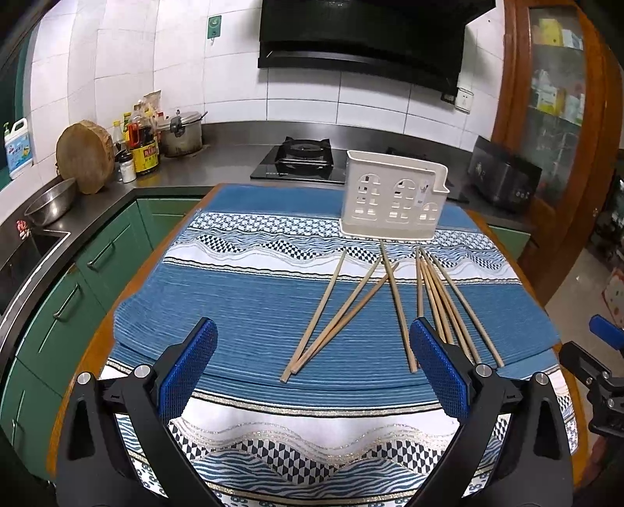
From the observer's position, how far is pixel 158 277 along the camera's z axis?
0.32 meters

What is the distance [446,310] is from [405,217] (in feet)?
0.61

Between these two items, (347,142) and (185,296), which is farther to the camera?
(347,142)

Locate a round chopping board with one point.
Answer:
(84,156)

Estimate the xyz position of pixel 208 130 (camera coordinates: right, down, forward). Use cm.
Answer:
(-52.5, -60.4, 100.5)

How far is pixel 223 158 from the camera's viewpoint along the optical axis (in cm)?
87.4

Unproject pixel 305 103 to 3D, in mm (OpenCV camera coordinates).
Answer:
(-39, -679, 953)

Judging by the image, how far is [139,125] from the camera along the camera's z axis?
65.7cm

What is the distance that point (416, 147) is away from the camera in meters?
1.02

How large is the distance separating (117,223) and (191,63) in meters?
0.86

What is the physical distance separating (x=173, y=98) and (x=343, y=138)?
36.07 inches

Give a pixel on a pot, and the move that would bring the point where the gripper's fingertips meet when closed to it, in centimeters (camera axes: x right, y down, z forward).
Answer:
(181, 135), offset (-55.8, -52.8, 68.4)

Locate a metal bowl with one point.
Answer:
(53, 203)

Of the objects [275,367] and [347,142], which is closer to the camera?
[275,367]

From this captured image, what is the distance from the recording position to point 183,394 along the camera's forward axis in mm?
68

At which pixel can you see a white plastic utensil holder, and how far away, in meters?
(392, 195), 0.383 meters

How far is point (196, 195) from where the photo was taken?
0.67 m

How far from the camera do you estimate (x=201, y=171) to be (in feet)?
2.48

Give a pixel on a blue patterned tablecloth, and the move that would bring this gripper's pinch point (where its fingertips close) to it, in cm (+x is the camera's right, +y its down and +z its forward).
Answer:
(242, 296), offset (-9.6, 2.5, 17.7)

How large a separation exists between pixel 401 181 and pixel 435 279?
168 millimetres

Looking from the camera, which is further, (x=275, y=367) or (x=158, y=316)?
(x=158, y=316)

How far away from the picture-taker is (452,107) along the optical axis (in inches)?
34.65
